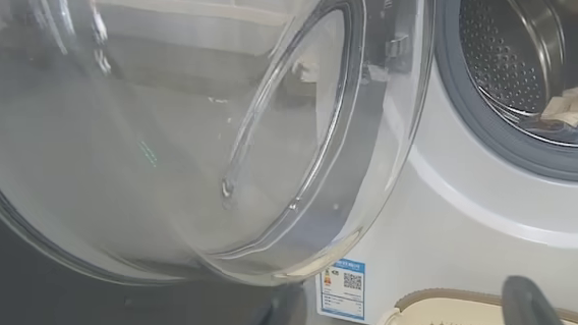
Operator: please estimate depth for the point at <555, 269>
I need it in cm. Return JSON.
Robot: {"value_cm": 52.1}
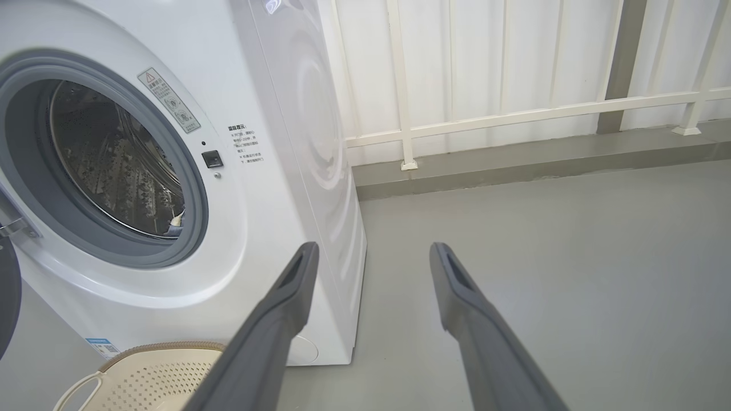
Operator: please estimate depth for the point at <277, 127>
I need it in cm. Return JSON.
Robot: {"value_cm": 33.7}
